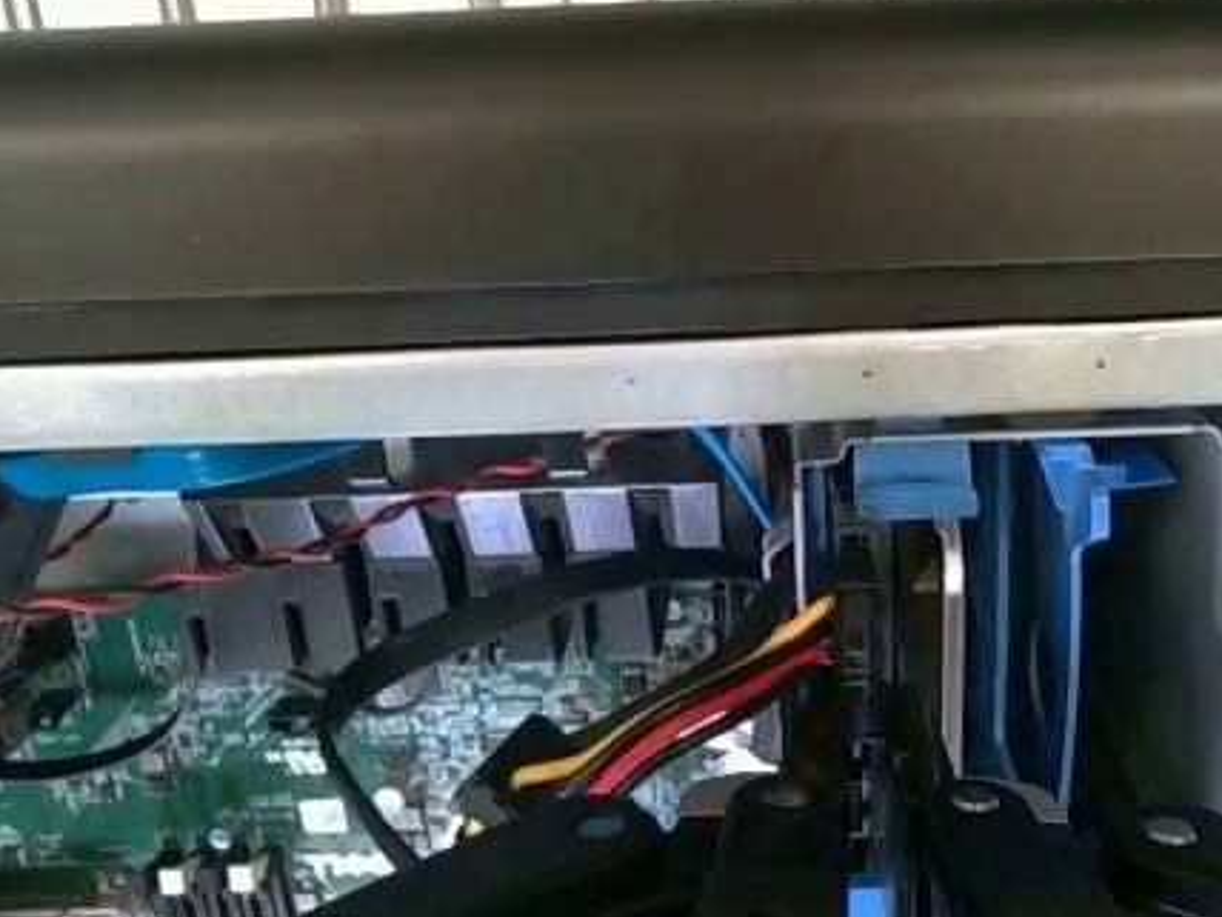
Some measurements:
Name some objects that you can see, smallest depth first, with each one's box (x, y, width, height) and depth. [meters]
blue plastic drive bracket: [965, 440, 208, 360]; 0.188 m
black flat cable: [314, 548, 445, 320]; 0.224 m

